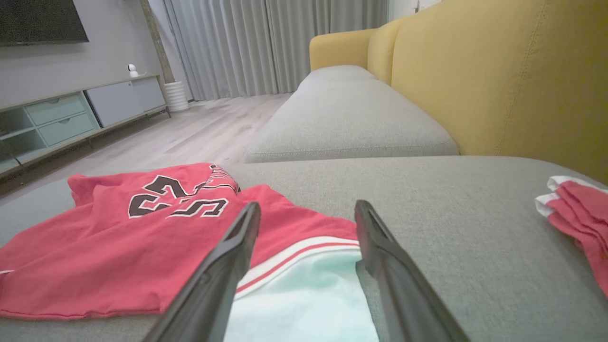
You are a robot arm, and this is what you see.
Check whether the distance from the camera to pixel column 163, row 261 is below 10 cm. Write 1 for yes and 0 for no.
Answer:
0
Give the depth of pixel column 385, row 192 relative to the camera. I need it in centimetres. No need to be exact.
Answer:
30 cm.
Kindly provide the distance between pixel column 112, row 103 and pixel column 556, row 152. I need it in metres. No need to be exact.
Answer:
Straight line: 2.81 m.
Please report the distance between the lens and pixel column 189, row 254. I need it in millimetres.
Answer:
210 mm, roughly.
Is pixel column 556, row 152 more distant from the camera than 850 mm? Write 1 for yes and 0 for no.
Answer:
0
